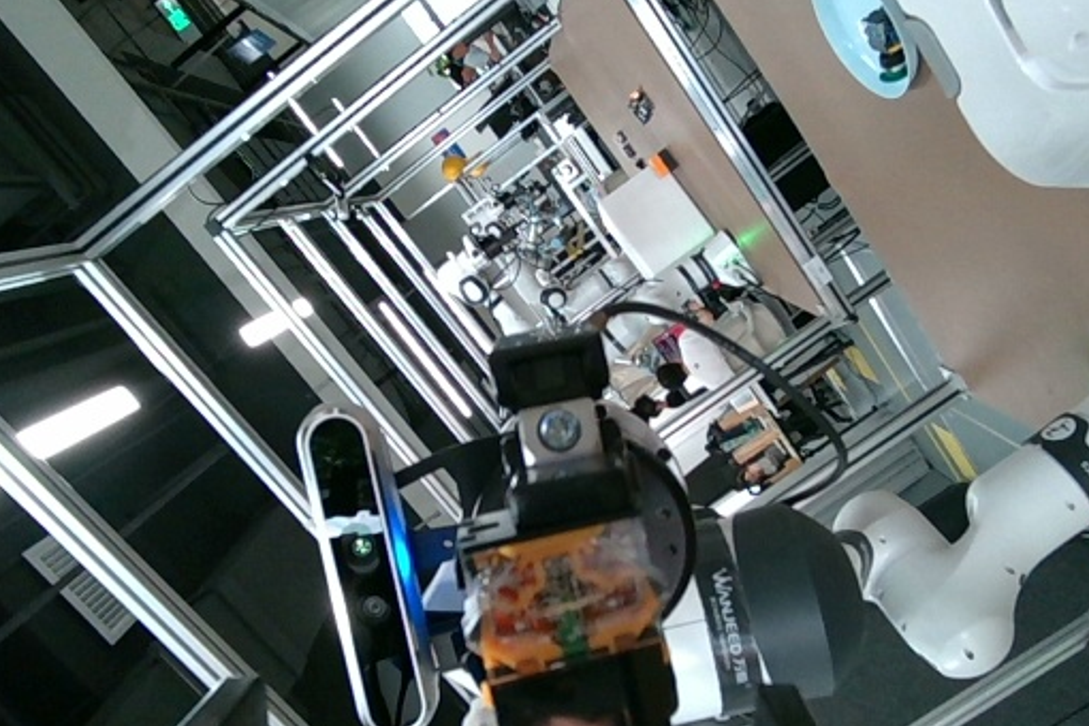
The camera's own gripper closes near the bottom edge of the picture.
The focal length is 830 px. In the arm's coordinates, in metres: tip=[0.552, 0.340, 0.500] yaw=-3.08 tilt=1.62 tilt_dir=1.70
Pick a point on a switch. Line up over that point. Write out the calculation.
Switch: pixel (562, 609)
Where the gripper would land: (518, 701)
Error right in the picture ≈ -0.014 m, ignoring height (the point only appears right of the landing spot because of the viewpoint)
Error up in the picture ≈ 0.009 m
Picture right, in the arm's axes = (cos(yaw), sin(yaw)) = (cos(-3.08), sin(-3.08)) = (-0.998, -0.062)
Picture up, in the arm's axes = (-sin(yaw), cos(yaw)) = (0.062, -0.998)
Move = error right × picture right + error up × picture up = -0.014 × (-0.998, -0.062) + 0.009 × (0.062, -0.998) = (0.015, -0.008) m
Target = tip + move = (0.552, 0.340) + (0.015, -0.008) = (0.567, 0.332) m
Distance to move = √(0.015² + (-0.008)²) = 0.017 m
Lined up already (within 0.02 m)? 0.017 < 0.02, so yes
